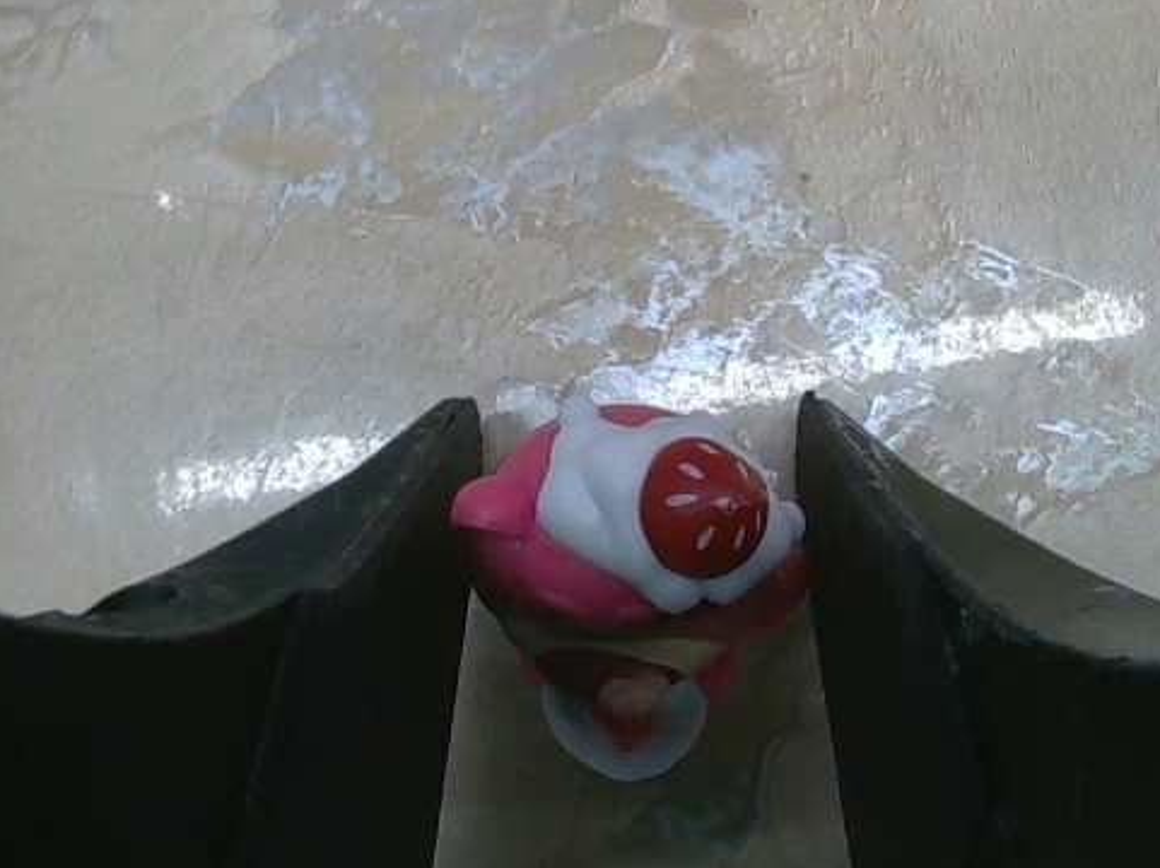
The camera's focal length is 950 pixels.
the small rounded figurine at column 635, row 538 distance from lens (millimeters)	109
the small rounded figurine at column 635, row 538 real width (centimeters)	4.0
